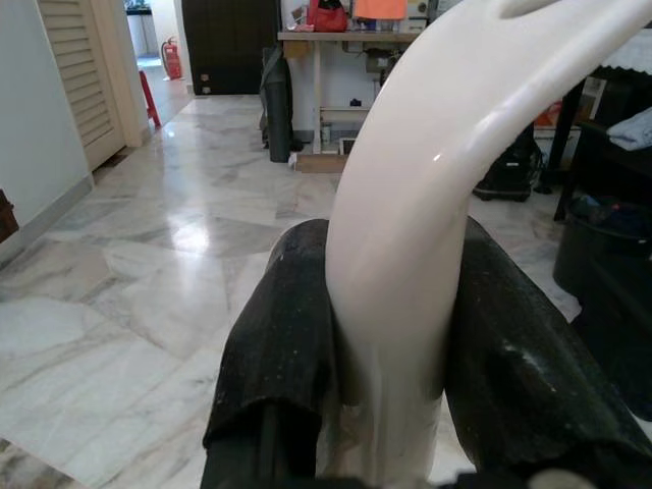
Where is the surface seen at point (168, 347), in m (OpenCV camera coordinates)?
(-0.438, 0.308, 1.149)

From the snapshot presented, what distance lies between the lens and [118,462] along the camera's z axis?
0.871 metres

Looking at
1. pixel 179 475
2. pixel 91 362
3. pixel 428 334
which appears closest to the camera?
pixel 428 334

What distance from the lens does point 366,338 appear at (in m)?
0.061

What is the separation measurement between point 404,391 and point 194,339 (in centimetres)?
120.6

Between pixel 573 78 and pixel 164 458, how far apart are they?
1.026m

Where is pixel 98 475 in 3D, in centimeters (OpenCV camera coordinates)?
(-46.9, 49.1, 84.9)

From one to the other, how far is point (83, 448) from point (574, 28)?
1120 mm

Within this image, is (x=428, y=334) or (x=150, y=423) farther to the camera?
(x=150, y=423)

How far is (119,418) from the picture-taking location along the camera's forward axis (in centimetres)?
95.7

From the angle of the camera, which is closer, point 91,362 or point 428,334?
point 428,334

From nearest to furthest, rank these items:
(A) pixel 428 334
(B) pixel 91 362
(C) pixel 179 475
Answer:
(A) pixel 428 334
(C) pixel 179 475
(B) pixel 91 362

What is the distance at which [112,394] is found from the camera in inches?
39.81

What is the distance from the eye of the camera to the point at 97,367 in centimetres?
108.6

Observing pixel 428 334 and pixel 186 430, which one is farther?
pixel 186 430

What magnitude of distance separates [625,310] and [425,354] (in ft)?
3.764

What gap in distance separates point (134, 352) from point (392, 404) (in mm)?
1222

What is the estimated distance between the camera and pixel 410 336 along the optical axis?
0.061 m

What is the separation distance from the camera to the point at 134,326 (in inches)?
48.09

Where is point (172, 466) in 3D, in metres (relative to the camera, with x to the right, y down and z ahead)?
(-0.323, 0.482, 0.866)

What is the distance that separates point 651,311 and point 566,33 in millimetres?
1085

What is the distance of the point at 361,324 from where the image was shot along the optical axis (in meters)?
0.060

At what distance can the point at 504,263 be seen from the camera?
7.1cm
